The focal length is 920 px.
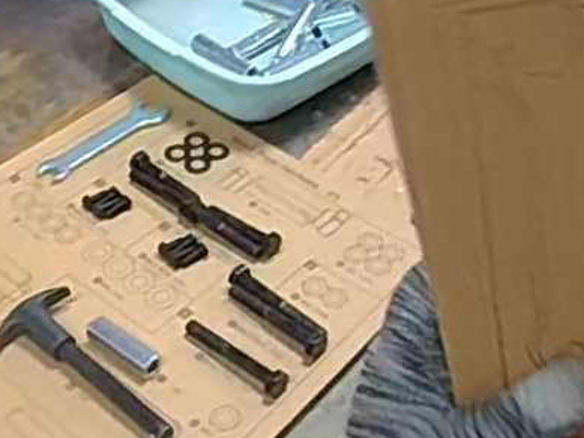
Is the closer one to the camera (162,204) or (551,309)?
(551,309)

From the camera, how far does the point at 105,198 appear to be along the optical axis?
66.6 cm

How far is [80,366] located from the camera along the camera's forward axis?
0.56m

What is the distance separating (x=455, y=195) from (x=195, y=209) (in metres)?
0.43

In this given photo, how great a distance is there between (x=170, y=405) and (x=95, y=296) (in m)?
0.10

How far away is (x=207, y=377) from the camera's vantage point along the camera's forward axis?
0.56 m

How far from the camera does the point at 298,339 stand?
0.57 meters

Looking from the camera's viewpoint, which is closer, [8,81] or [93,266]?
[93,266]

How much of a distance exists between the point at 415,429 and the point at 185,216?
0.38 metres

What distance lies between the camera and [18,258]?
62.5 centimetres

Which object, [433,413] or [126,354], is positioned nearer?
[433,413]

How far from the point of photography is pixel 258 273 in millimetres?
624

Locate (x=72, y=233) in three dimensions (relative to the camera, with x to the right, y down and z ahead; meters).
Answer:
(-0.151, 0.010, 0.645)

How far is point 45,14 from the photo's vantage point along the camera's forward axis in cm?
85.1

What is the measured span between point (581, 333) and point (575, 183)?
0.182 feet

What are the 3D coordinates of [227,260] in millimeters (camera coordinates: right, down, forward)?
(-43, 28, 624)

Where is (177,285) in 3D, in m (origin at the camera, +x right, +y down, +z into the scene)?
(-0.075, 0.044, 0.612)

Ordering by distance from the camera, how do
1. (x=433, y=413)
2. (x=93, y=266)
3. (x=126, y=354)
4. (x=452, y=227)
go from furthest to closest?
(x=93, y=266)
(x=126, y=354)
(x=433, y=413)
(x=452, y=227)

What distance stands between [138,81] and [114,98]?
2.8cm

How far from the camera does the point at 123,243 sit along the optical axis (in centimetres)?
63.7

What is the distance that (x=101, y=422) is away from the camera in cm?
53.4

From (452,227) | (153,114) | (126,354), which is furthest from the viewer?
(153,114)
